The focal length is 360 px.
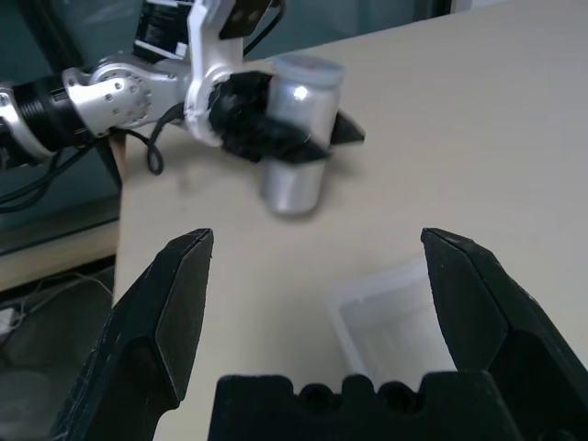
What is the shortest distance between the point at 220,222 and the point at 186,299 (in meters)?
0.28

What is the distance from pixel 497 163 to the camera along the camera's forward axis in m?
0.38

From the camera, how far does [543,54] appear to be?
1.913 feet

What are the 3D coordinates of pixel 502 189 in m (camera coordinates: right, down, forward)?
(0.205, -0.029, 0.345)

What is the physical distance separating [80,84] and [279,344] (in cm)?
26.2

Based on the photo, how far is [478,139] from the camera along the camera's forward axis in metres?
0.42

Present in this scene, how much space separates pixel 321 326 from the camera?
0.26m

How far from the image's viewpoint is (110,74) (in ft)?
0.97

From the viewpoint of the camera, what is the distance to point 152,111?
32.5cm

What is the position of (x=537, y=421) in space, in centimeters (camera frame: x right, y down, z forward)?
(4.8, 3.9, 7.0)

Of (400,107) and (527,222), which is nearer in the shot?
(527,222)

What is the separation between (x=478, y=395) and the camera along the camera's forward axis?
5.7 cm

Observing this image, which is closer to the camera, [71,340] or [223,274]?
[223,274]

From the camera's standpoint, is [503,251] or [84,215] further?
[84,215]

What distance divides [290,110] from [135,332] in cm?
22.1

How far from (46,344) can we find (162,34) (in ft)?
3.57

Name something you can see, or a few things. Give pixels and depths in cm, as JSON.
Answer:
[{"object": "bottle", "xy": [295, 187], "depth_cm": 30.9}, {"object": "box", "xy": [385, 317], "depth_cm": 25.6}]

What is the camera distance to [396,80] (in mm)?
592
